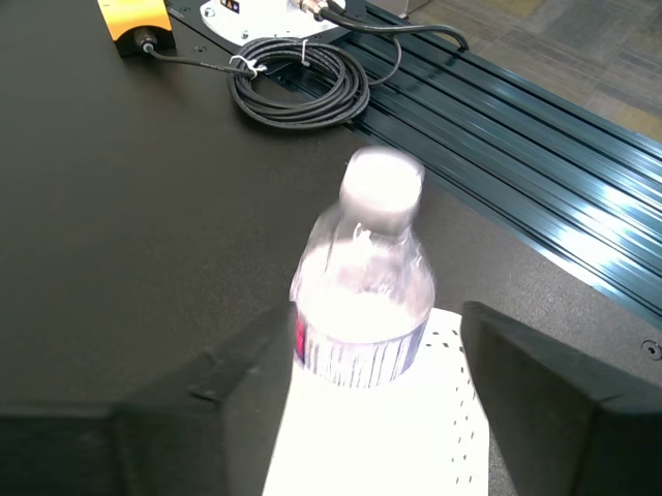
Query: what is the distance from camera to the point at column 468, row 181 minus the distance to the point at column 441, row 407
(in centimeters)
Result: 13.7 centimetres
Query: what is the distance from camera to the point at column 534, row 133 minus the distance to the point at column 455, row 260
(in centimeters)
Result: 11.5 centimetres
Query: what is the distance from camera to the point at column 236, row 126 minus the distance to the point at column 302, row 221
(in centimeters)
Result: 6.9 centimetres
Query: How far is it from the point at column 534, row 133 over to the point at column 441, row 407 in centimeters?
Result: 35.3 centimetres
Query: What's the depth of the point at column 563, row 54 in this frame in centimeters?
Result: 196.9 centimetres
